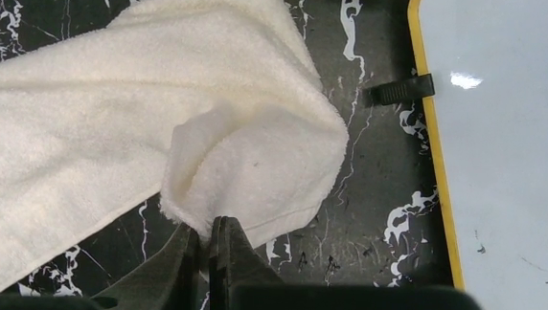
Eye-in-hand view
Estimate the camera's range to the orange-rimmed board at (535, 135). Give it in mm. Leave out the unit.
241

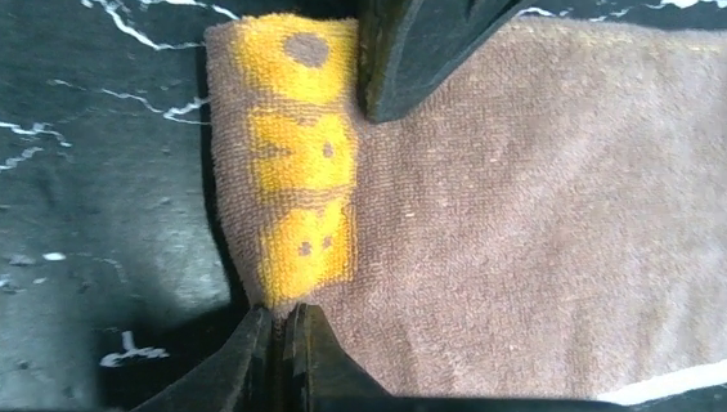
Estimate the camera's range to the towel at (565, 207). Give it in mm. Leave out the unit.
196

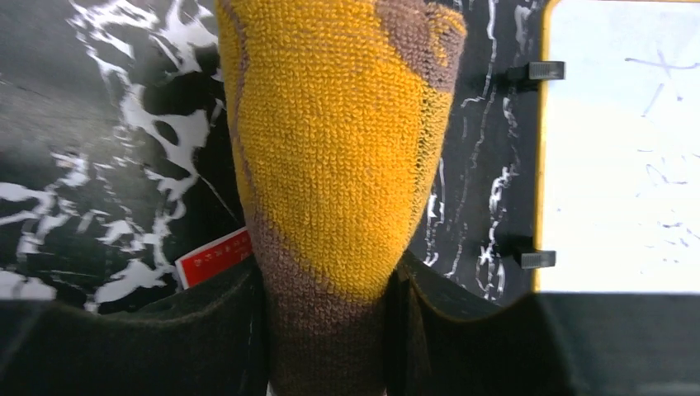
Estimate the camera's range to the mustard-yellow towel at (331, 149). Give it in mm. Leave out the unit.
85

